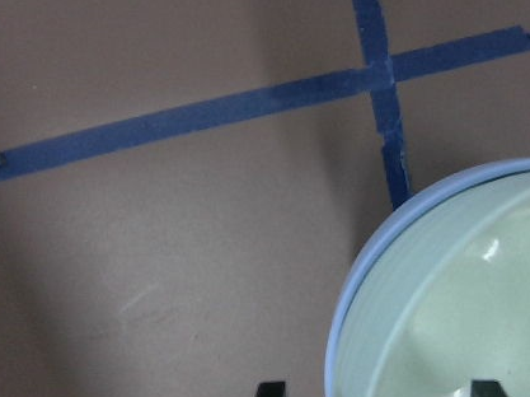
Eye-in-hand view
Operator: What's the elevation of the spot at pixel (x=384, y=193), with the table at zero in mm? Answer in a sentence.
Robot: Its height is 0 mm.
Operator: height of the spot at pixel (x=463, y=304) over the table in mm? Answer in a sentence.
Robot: It's 20 mm up.
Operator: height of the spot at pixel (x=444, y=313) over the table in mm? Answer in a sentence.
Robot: It's 21 mm up.
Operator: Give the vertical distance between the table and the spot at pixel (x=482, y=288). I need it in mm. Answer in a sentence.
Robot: It's 20 mm up.
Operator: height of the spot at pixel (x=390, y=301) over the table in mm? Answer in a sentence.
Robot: Its height is 60 mm.
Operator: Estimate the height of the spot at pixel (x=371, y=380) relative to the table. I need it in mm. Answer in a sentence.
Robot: It's 72 mm up.
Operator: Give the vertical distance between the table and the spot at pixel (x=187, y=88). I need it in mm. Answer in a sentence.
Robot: Its height is 0 mm.
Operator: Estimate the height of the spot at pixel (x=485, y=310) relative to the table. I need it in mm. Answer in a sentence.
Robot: It's 20 mm up.
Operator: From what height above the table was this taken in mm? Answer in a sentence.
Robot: It's 214 mm up.
